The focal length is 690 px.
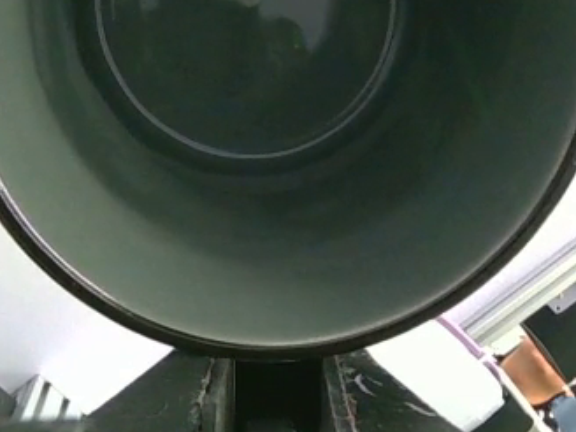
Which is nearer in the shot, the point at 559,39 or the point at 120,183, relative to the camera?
the point at 559,39

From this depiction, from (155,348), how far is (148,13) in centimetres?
68.9

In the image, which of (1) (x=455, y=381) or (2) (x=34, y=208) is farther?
(1) (x=455, y=381)

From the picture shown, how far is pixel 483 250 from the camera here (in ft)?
0.361

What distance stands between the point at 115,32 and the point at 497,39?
0.236ft

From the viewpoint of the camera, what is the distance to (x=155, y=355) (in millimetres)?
789

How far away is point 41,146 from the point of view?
111mm

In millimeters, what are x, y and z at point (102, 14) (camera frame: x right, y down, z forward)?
(-35, -38, 131)

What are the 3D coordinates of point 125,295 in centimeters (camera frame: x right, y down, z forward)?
(-2.6, 1.3, 10.7)

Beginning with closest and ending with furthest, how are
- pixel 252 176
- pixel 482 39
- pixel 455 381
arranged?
pixel 482 39 → pixel 252 176 → pixel 455 381

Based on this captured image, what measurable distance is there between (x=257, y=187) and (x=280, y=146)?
0.010 meters

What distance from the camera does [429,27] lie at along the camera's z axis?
0.136 meters

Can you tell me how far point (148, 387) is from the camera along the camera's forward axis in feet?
0.310

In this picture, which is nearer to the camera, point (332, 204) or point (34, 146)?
point (34, 146)

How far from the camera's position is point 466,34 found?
0.422ft

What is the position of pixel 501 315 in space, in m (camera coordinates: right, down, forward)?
(0.253, 0.118, 0.806)

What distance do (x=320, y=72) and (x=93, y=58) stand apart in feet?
0.152

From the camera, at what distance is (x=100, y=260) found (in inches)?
4.30

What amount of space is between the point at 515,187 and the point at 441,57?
35 millimetres

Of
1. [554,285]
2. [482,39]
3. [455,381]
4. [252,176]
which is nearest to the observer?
[482,39]

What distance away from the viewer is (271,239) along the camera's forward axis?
0.135 meters

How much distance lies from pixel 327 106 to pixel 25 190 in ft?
0.228

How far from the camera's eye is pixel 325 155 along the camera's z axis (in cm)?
14.9
